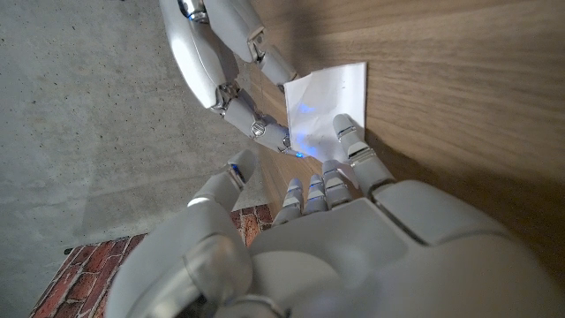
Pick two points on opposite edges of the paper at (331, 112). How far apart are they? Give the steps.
Physical size: about 6.9 cm
Edges: (287, 112), (364, 112)
Size in the image = 364 - 287 = 77 px
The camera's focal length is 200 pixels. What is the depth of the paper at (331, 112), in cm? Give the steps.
Distance from the camera = focal length * physical size / size in the image = 200 * 6.9 / 77 = 17.9 cm
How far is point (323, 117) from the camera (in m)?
0.18
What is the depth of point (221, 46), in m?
0.19
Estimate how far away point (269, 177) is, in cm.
73.6
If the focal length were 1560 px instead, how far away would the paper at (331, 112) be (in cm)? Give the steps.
Distance from the camera = focal length * physical size / size in the image = 1560 * 6.9 / 77 = 139.8 cm
